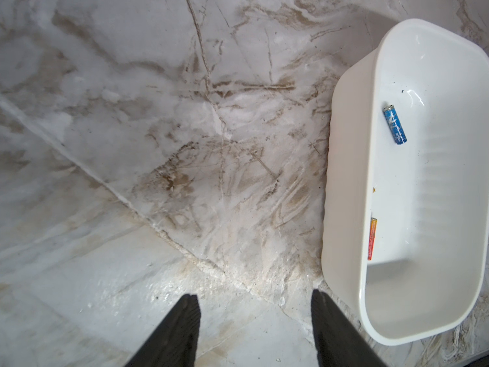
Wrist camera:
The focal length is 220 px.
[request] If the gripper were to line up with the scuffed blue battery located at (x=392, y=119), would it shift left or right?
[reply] Right.
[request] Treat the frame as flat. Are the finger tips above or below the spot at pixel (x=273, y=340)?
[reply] Above.
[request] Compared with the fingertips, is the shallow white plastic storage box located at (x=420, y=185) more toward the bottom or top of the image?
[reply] Top.
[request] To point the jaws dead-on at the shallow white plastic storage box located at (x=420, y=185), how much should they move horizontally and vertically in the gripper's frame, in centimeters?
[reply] Right 19.8 centimeters; down 3.5 centimeters.
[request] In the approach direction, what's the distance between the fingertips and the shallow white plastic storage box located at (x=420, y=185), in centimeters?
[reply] 17.0 centimeters.
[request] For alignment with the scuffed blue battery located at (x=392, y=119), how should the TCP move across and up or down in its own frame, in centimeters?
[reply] Right 15.1 centimeters; up 3.6 centimeters.
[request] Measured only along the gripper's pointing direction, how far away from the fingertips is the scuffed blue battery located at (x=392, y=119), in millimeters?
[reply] 181 millimeters.
